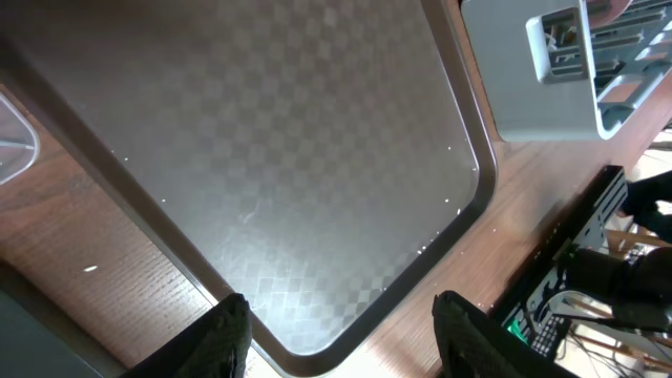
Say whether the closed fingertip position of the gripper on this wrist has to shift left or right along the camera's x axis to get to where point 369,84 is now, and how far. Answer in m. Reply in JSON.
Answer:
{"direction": "right", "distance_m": 0.027}

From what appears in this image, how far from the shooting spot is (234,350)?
0.09 metres

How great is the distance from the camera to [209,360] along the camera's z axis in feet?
0.24

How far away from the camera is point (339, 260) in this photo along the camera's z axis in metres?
0.30

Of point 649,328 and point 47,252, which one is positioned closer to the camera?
point 47,252

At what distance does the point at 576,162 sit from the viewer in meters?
0.49

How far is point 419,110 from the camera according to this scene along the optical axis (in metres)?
0.32

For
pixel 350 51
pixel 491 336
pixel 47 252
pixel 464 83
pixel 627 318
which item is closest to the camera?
pixel 491 336

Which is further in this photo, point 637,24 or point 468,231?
point 637,24

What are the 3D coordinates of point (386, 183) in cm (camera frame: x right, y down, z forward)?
(4.5, -0.6, 31.5)

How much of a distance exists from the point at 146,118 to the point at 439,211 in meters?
0.28

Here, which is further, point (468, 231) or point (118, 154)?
point (468, 231)

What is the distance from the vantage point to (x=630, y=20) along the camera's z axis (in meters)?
0.41

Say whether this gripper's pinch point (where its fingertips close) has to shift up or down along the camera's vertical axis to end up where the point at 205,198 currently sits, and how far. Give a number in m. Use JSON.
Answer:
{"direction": "up", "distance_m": 0.027}

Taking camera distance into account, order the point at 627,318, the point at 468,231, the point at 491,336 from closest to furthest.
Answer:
the point at 491,336 → the point at 468,231 → the point at 627,318

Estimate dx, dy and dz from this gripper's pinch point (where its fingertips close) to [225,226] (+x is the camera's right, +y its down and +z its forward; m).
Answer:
(-0.080, -0.008, 0.148)

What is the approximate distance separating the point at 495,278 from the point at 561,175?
0.596 ft

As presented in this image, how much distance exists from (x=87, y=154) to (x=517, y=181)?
43.3cm

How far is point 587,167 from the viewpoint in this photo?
0.51m

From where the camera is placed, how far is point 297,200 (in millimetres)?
271

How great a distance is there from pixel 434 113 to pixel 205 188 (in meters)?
0.22

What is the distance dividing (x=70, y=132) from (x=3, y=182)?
0.04m

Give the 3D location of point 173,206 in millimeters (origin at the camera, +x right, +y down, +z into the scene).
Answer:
(-109, 11, 224)

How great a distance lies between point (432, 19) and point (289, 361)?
0.33 m

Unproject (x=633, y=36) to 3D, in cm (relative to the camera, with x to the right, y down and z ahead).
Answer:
(35.9, -18.7, 41.1)

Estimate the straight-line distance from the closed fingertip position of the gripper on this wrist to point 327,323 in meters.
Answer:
0.23

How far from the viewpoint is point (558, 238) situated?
1.593ft
